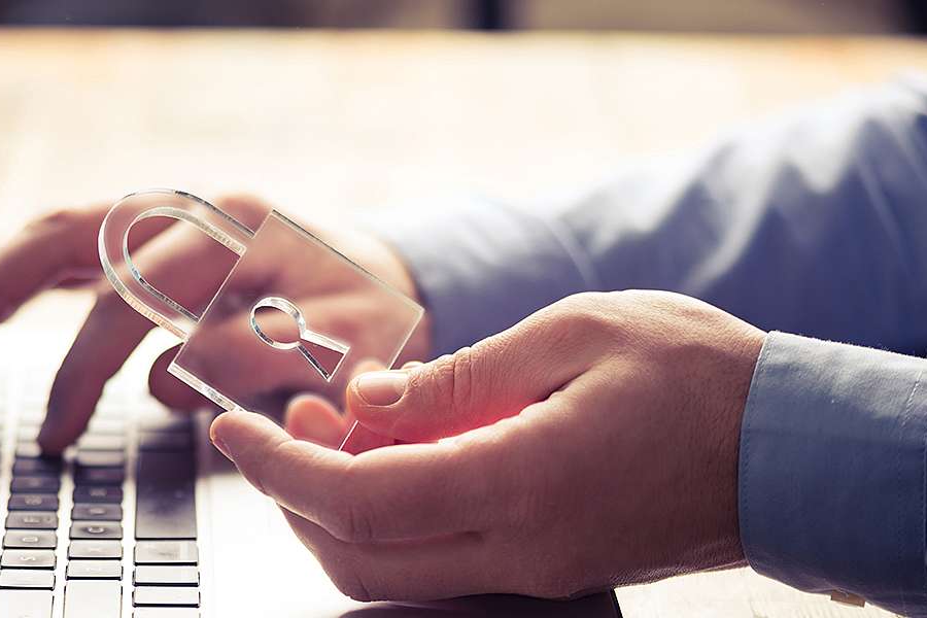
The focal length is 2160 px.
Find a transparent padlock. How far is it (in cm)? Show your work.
Position in the image: (263, 306)
Opposite edges: (98, 243), (393, 361)
Span in pixels = √((393 - 98)² + (361 - 243)²) = 318 px
Physical span ≈ 10.4 cm
Depth = focal length · physical span / span in pixels = 2160 · 10.4 / 318 = 70.6 cm
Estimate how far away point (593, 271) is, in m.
0.838
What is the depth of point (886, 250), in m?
0.818
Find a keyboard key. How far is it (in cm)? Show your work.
Position in the image: (166, 495)
Opposite edges: (166, 452), (166, 538)
Span in pixels = 538 - 452 = 86 px
Physical span ≈ 2.8 cm
Depth = focal length · physical span / span in pixels = 2160 · 2.8 / 86 = 70.3 cm
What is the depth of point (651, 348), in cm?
62.6
